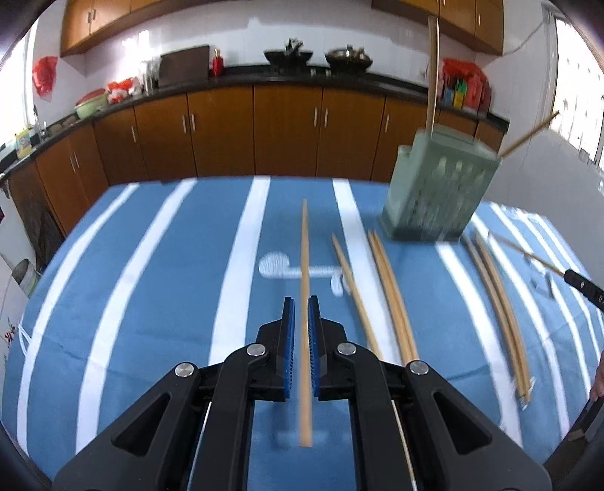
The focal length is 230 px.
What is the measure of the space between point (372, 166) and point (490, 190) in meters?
1.170

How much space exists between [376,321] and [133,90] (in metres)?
2.090

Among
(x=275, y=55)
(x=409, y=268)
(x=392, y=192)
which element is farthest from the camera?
(x=275, y=55)

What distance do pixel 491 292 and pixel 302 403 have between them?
0.256 metres

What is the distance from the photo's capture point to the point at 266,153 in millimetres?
1285

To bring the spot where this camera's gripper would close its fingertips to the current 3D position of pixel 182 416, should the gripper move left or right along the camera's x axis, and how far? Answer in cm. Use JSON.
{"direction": "left", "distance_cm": 3.2}

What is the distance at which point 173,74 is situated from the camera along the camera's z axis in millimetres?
1182

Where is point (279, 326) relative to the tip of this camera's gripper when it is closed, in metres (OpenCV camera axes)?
(-0.009, 0.000, -0.036)

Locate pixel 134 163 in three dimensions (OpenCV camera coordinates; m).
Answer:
(-1.096, -0.536, 1.170)

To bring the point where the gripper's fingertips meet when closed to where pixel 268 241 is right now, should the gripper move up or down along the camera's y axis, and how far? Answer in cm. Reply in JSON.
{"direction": "up", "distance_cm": 3.9}

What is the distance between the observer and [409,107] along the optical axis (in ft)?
3.662

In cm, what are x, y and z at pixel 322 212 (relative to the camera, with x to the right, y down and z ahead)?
(2.9, -4.4, 31.4)

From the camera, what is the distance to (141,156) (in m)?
1.151

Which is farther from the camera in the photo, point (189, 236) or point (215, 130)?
point (215, 130)

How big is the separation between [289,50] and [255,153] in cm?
66.8

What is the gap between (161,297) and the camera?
19.5cm

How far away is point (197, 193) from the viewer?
0.331m

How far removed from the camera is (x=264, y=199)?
326 mm

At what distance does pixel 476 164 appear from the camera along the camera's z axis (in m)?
0.197

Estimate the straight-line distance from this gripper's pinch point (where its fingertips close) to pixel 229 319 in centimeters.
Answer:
9.0

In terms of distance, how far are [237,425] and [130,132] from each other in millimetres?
1609

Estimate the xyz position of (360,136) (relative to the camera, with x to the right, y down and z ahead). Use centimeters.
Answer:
(35.0, -64.6, 125.2)

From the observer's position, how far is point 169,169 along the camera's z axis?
4.114 feet

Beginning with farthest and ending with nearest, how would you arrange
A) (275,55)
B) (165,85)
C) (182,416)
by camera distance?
(165,85) > (275,55) > (182,416)

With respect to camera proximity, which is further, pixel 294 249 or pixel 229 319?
pixel 294 249

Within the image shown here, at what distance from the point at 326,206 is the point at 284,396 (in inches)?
11.18

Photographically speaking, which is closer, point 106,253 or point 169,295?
point 169,295
